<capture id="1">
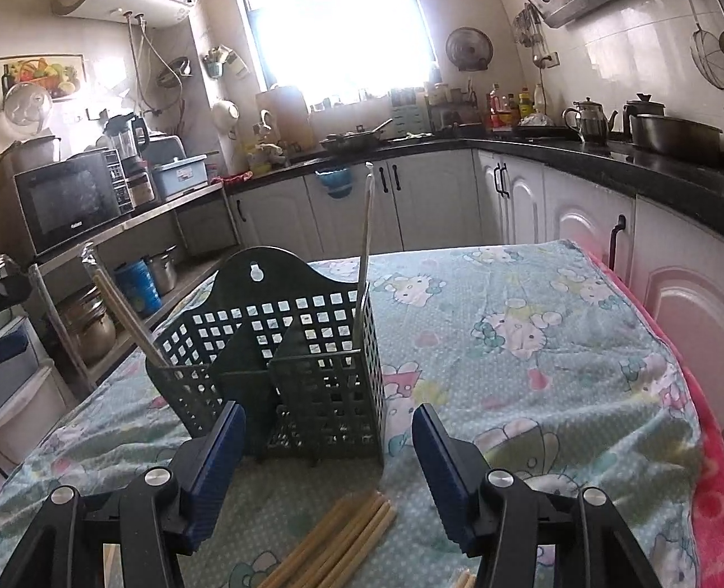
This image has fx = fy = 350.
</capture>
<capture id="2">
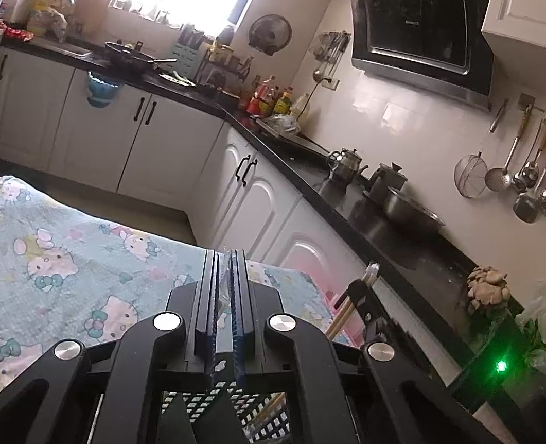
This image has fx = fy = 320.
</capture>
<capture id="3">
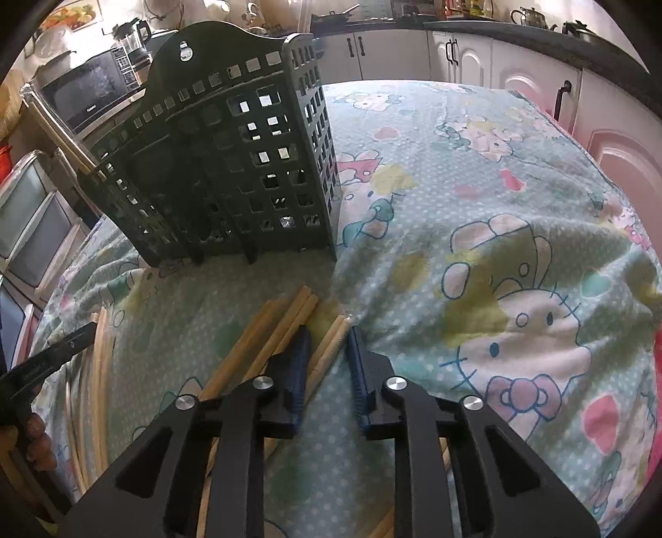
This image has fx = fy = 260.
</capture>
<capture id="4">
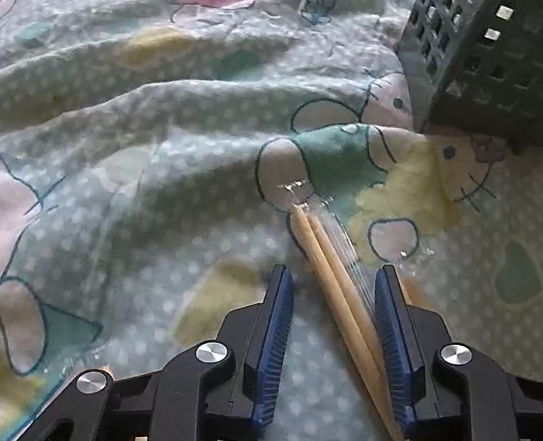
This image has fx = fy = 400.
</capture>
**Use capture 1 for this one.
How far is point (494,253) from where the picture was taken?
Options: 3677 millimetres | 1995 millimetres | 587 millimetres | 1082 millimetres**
587 millimetres

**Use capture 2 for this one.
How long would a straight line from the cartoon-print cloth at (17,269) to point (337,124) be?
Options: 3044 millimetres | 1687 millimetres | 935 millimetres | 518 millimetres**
1687 millimetres

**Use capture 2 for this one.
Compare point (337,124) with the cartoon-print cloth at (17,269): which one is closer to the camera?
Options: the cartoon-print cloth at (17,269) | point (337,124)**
the cartoon-print cloth at (17,269)

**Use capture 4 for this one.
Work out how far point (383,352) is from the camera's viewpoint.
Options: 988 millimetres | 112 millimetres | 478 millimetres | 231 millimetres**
112 millimetres

